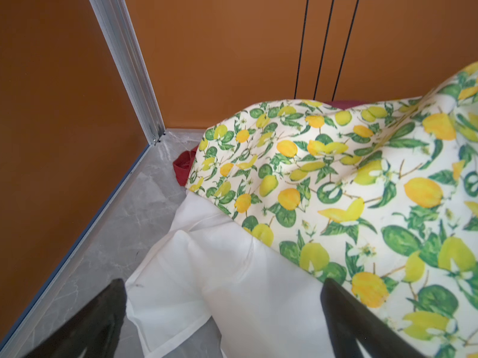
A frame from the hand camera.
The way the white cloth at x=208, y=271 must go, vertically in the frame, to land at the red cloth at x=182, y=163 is up.
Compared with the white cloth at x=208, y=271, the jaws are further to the right in the image.
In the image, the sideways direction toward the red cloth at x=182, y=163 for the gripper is left.
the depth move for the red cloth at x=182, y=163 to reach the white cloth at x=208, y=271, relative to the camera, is closer
